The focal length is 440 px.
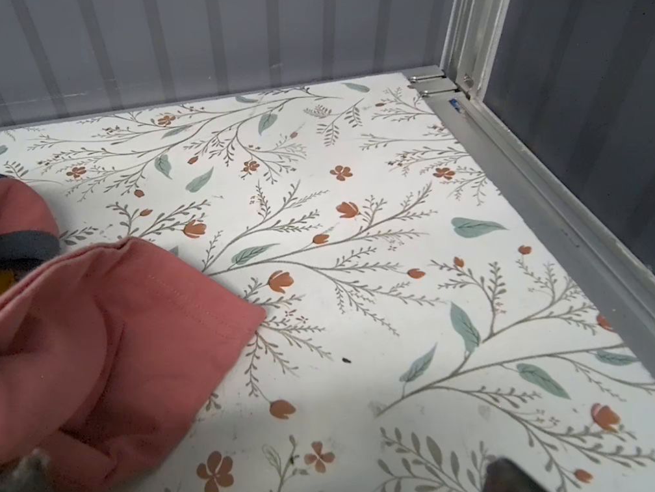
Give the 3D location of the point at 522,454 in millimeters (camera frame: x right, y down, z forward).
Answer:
(81, 83, 205)

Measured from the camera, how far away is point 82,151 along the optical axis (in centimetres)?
34.8

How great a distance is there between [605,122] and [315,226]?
0.23 m

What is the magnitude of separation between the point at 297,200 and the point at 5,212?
0.18 m

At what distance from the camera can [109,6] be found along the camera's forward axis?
36.9cm

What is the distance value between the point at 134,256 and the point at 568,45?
1.186ft

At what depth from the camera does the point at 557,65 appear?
387 millimetres

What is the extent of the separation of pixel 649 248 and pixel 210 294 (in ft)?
0.99

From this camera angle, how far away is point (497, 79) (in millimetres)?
464

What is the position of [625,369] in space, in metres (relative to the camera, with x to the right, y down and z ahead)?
(0.139, 0.055, 0.235)

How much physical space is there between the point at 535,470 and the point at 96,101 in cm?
45.3

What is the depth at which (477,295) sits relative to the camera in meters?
0.26

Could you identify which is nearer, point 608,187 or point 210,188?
point 210,188

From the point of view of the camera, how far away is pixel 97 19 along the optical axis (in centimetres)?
37.2

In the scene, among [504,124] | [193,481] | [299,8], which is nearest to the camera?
[193,481]

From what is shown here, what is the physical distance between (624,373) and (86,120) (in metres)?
0.43

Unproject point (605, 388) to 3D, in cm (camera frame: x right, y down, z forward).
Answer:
(12.7, 6.1, 22.8)

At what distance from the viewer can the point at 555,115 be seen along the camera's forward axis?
15.71 inches

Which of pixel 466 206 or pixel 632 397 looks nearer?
pixel 632 397

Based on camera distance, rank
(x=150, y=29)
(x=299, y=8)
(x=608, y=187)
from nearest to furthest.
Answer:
1. (x=608, y=187)
2. (x=150, y=29)
3. (x=299, y=8)

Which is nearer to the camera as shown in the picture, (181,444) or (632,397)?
(181,444)

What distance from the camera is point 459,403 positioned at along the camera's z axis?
0.716ft

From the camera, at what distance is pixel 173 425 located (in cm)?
20.0
